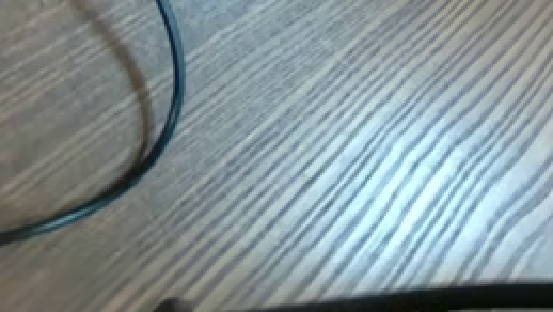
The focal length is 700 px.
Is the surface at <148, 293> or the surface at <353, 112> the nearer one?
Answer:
The surface at <148, 293>.
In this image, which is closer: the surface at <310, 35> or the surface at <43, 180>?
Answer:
The surface at <43, 180>.
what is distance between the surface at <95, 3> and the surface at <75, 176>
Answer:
~5.1 centimeters.
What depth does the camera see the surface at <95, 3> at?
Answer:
~20.7 centimeters.
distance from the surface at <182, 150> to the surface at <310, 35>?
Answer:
~6.9 centimeters.
